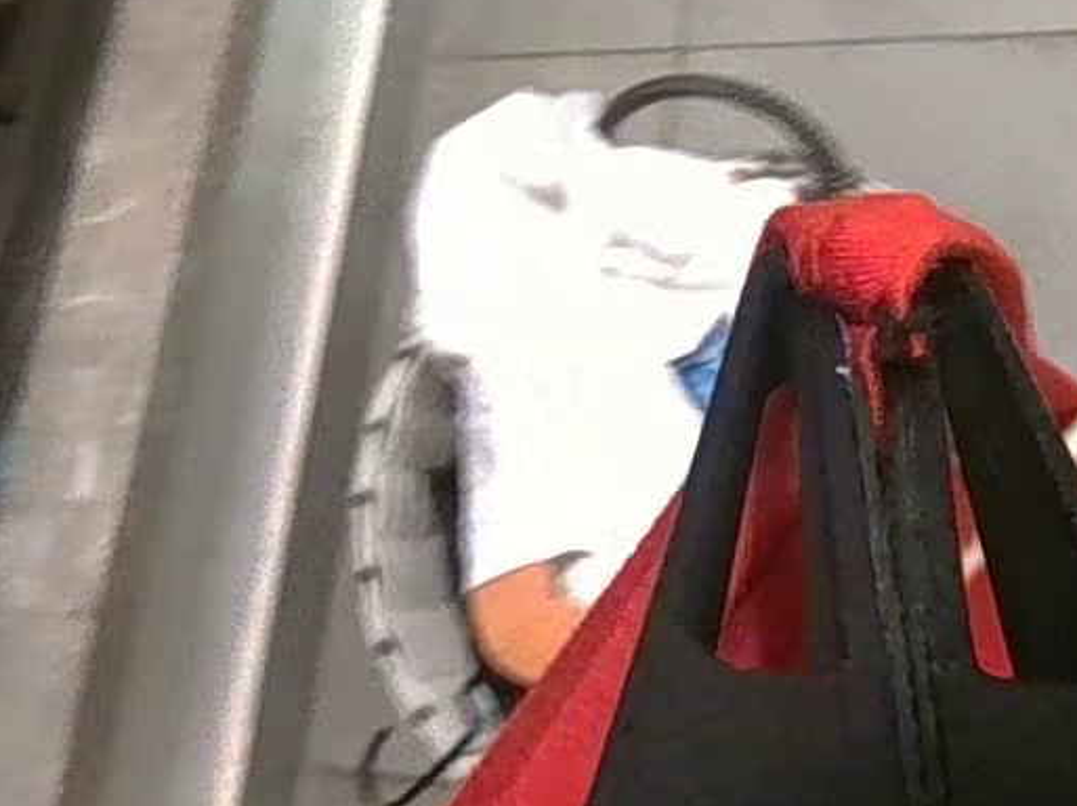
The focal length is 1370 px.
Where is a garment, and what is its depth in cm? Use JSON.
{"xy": [580, 236], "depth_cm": 72.1}
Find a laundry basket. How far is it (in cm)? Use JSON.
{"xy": [450, 702], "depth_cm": 71.2}
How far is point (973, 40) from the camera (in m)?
1.115
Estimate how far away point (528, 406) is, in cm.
71.8
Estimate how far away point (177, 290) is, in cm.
89.0
